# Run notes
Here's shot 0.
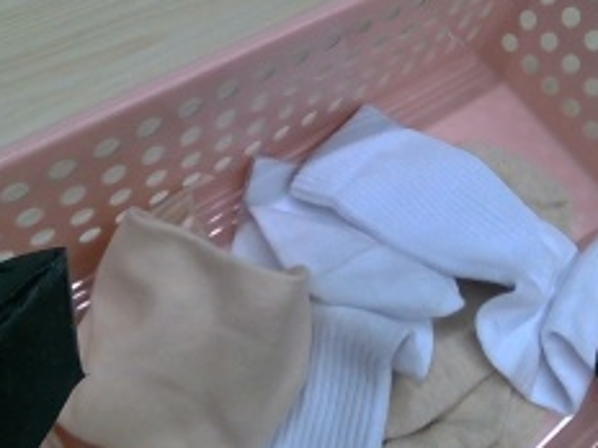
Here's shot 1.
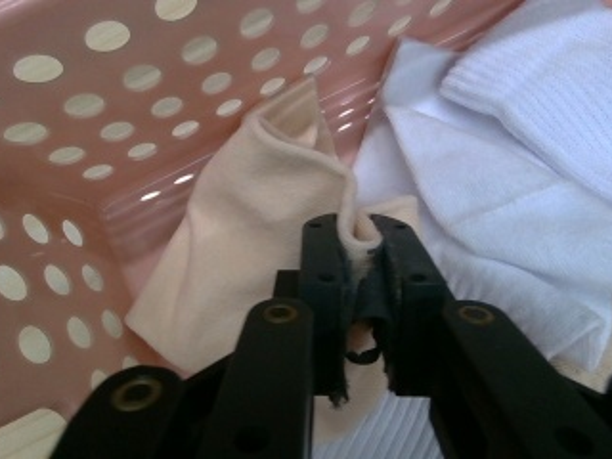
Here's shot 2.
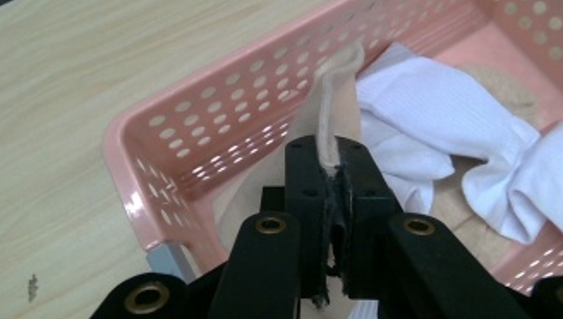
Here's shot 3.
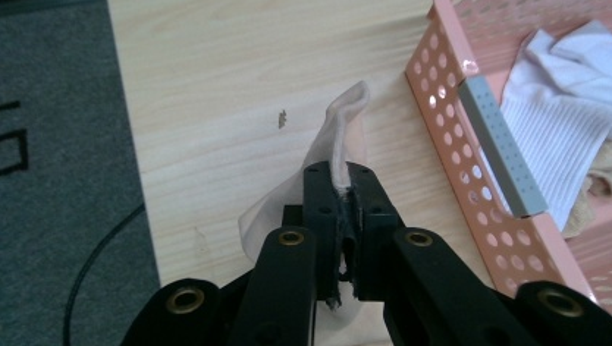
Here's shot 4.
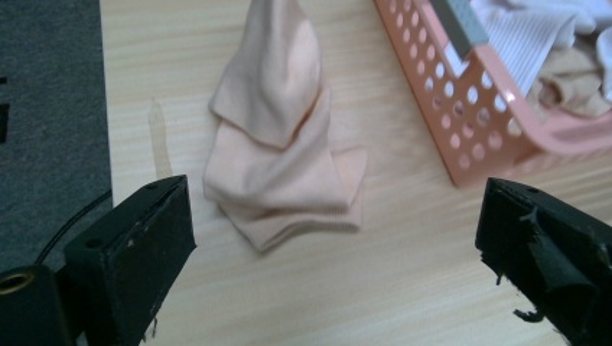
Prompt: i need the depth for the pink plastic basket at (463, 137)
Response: 0.199 m.

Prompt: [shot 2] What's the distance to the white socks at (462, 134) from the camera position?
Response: 0.227 m.

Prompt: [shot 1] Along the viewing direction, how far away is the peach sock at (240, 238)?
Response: 0.115 m.

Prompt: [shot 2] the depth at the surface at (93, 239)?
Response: 0.247 m.

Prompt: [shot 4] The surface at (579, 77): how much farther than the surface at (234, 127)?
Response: 0.042 m.

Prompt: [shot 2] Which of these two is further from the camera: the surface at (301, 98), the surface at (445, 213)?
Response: The surface at (301, 98).

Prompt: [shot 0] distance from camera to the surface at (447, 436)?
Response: 0.204 m.

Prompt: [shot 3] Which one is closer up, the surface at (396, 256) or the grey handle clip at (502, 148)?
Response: The surface at (396, 256).

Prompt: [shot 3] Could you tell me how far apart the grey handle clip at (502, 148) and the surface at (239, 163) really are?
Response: 0.169 m.

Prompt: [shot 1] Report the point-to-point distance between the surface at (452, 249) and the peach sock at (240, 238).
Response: 0.059 m.

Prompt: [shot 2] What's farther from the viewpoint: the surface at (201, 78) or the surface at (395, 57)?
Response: The surface at (395, 57).

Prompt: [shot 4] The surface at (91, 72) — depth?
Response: 0.948 m.

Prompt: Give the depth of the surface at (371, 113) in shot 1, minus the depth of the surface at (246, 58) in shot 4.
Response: -0.046 m.

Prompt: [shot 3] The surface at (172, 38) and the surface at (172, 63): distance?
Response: 0.024 m.

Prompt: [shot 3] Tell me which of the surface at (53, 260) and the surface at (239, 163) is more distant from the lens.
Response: The surface at (53, 260).

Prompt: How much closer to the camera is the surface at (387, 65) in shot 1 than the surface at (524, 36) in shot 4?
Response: 0.100 m.

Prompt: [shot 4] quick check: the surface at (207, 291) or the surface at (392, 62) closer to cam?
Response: The surface at (207, 291).

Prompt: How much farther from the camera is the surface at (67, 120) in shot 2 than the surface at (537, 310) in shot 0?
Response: 0.045 m.

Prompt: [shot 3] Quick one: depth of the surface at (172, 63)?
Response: 0.256 m.

